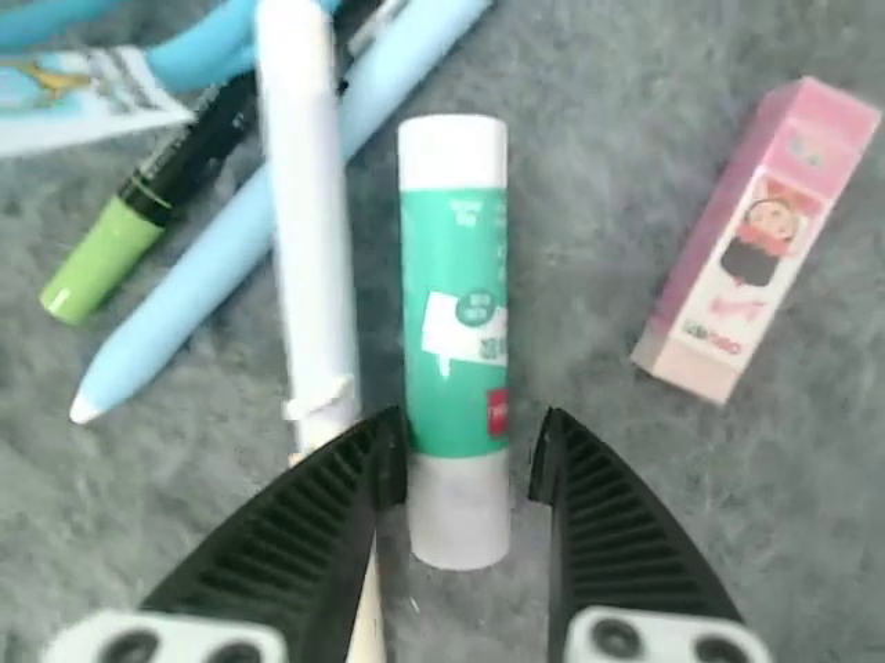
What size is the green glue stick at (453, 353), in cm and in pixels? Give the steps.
True size ≈ 8.6 cm
Edges: (452, 115), (455, 569)
Size in the image = sqrt((455 - 452)^2 + (569 - 115)^2) = 454 px
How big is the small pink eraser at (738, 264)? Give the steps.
True size ≈ 6.1 cm
Edges: (676, 384), (832, 88)
Size in the image = sqrt((832 - 676)^2 + (384 - 88)^2) = 335 px
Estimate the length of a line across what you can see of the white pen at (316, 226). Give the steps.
True size ≈ 1.3 cm
Edges: (276, 230), (348, 224)
Size in the image = sqrt((348 - 276)^2 + (230 - 224)^2) = 72 px
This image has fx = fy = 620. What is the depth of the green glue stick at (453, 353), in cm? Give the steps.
Depth = focal length * true size / size in the image = 620 * 8.6 / 454 = 11.7 cm
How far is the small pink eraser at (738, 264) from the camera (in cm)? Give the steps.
Depth = focal length * true size / size in the image = 620 * 6.1 / 335 = 11.3 cm
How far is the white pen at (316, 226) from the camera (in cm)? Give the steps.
Depth = focal length * true size / size in the image = 620 * 1.3 / 72 = 11.2 cm
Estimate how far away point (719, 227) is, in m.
0.119
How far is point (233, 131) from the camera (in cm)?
12.1
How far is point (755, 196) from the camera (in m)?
0.115
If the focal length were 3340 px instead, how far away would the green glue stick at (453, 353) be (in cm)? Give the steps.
Depth = focal length * true size / size in the image = 3340 * 8.6 / 454 = 63.3 cm
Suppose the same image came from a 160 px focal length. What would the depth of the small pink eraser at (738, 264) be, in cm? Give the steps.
Depth = focal length * true size / size in the image = 160 * 6.1 / 335 = 2.9 cm
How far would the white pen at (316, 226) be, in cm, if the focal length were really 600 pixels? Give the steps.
Depth = focal length * true size / size in the image = 600 * 1.3 / 72 = 10.8 cm
